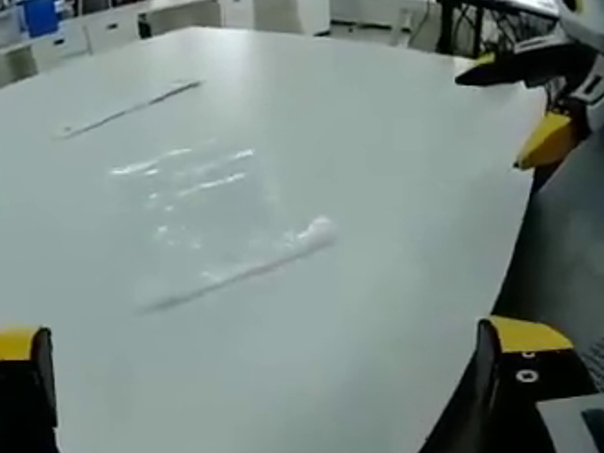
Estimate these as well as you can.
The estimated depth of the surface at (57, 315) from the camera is 0.247 m.
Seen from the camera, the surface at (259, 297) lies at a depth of 0.273 m.
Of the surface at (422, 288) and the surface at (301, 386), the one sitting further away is the surface at (422, 288).
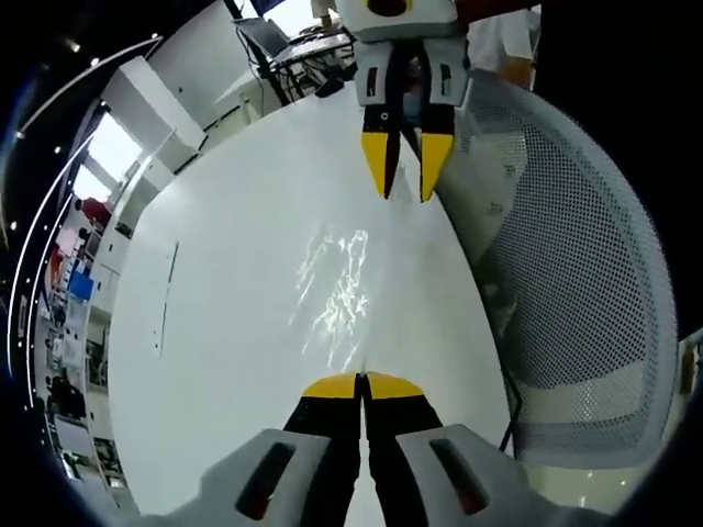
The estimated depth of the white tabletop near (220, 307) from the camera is 0.323 m.
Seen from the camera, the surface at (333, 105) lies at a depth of 0.506 m.
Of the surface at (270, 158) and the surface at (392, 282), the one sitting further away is the surface at (270, 158).
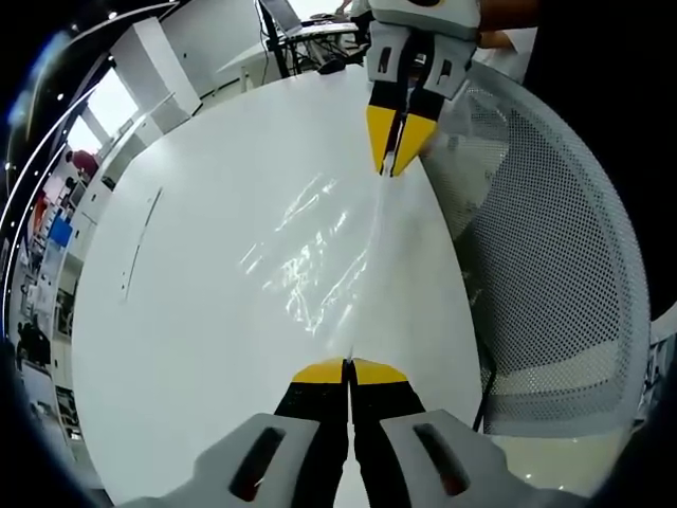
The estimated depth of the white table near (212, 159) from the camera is 0.401 m.
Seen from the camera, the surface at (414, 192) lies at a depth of 0.272 m.
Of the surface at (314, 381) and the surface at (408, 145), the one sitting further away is the surface at (408, 145).
